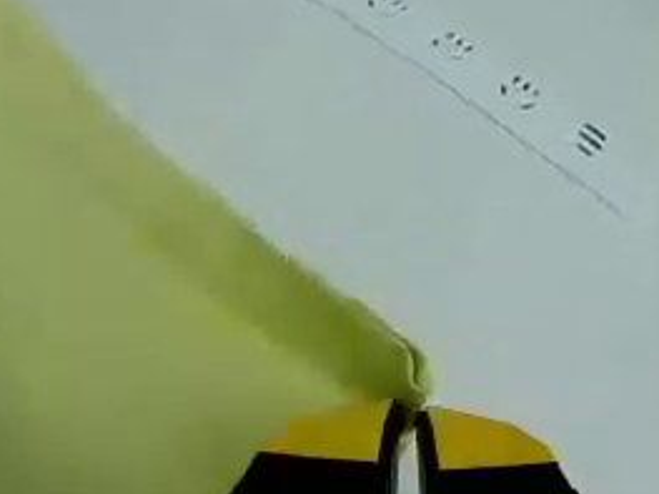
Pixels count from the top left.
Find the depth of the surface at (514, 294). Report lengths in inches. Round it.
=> 7
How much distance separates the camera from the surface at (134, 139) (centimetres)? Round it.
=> 17
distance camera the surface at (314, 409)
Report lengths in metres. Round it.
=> 0.13
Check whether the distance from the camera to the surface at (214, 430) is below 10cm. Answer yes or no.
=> no
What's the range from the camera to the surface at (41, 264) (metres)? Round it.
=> 0.14
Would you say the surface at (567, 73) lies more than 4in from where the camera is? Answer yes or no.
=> yes
